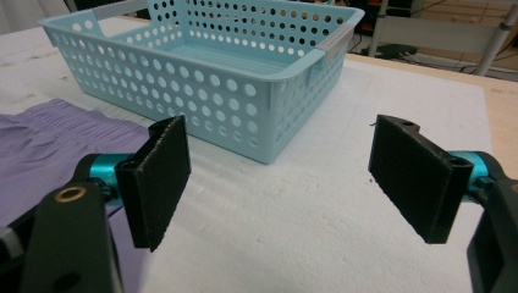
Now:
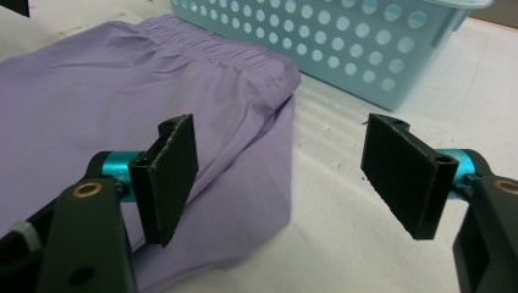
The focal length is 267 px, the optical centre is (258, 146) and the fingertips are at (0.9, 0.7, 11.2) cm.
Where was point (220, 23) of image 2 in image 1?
[118, 97]
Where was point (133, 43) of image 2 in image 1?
[13, 132]
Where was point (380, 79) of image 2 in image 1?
[246, 138]
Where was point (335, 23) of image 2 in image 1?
[198, 95]
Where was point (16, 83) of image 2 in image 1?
out of view
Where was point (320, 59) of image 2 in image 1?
[199, 123]
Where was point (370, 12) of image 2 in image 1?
[217, 85]
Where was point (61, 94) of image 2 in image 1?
out of view
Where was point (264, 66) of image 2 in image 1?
[127, 144]
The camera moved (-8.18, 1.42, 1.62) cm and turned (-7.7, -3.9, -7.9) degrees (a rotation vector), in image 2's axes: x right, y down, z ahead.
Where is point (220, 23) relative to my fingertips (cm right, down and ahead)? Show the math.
Same point in image 1: (118, 97)
Lens distortion: small
Without the rotation = (118, 97) rotated by (7.7, 3.9, 7.9) degrees = (146, 43)
Disparity in x = 146 - 220 = -74 px
Pixels from centre = 146 - 258 = -112 px
Depth = (focal length × move right - pixels from centre × move ahead) / disparity = (267 × (-8.18) - (-112) × 1.62) / (-74) = (-2184.06 - (-181.44)) / (-74) = -2002.62 / (-74) = 27.1 cm
Right of the camera = (x - centre x) × depth / focal length = (220 - 258) × 27.1 / 267 = -3.9 cm
Down from the camera = (y - centre y) × depth / focal length = (23 - 146) × 27.1 / 267 = -12.5 cm
Offset = (right, down, depth) - fingertips = (-3.9, -12.5, 27.1) - (0.9, 0.7, 11.2) = (-4.8, -13.2, 15.9) cm
Would closing now pinch that exact spot? no
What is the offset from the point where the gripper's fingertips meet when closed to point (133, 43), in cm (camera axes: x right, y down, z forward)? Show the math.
Same point in image 1: (13, 132)
Lens distortion: small
Without the rotation = (13, 132) rotated by (7.7, 3.9, 7.9) degrees = (46, 66)
Disparity in x = 46 - 133 = -87 px
Pixels from centre = 46 - 258 = -212 px
Depth = (focal length × move right - pixels from centre × move ahead) / disparity = (267 × (-8.18) - (-212) × 1.62) / (-87) = (-2184.06 - (-343.44)) / (-87) = -1840.62 / (-87) = 21.2 cm
Right of the camera = (x - centre x) × depth / focal length = (133 - 258) × 21.2 / 267 = -9.9 cm
Down from the camera = (y - centre y) × depth / focal length = (43 - 146) × 21.2 / 267 = -8.2 cm
Offset = (right, down, depth) - fingertips = (-9.9, -8.2, 21.2) - (0.9, 0.7, 11.2) = (-10.8, -8.9, 10.0) cm
Would closing now pinch that exact spot? no
